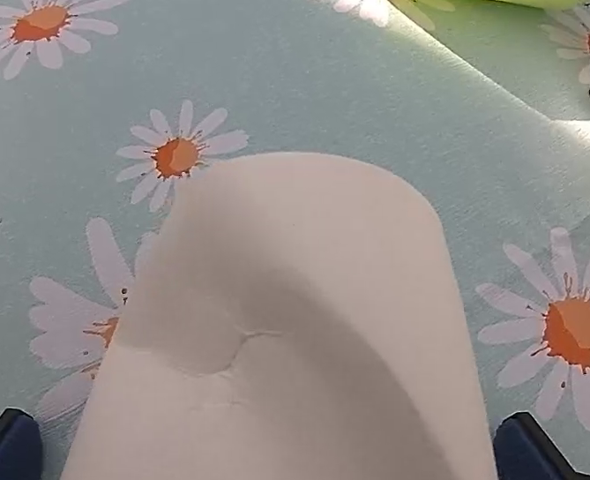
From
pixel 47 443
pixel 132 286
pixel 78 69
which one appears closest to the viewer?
pixel 47 443

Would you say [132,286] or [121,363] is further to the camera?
[132,286]

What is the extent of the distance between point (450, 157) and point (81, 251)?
105mm

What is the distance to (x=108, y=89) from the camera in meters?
0.159

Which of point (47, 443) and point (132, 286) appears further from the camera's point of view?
point (132, 286)

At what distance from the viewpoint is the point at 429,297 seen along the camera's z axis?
4.38 inches

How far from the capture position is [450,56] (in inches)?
6.90

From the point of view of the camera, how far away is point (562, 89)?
6.79 inches

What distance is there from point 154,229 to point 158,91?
50mm

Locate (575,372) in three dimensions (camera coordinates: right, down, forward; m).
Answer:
(0.071, 0.032, 0.121)

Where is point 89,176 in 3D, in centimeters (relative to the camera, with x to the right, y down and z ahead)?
(-5.6, -1.8, 14.2)

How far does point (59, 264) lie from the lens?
0.128m

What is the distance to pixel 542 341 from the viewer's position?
125mm

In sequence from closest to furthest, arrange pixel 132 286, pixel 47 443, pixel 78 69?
pixel 47 443 < pixel 132 286 < pixel 78 69

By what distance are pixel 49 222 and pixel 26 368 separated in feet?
0.132

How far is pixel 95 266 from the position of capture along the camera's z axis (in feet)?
0.423

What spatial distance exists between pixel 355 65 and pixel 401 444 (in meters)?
0.121

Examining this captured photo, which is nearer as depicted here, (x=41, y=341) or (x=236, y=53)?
(x=41, y=341)

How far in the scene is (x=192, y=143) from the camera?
14.9 cm

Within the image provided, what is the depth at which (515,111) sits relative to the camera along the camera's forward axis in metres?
0.164

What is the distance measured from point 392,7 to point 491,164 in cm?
7.6

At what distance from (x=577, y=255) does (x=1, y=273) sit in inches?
6.13

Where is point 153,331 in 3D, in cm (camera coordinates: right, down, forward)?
(-3.0, 1.9, 11.0)
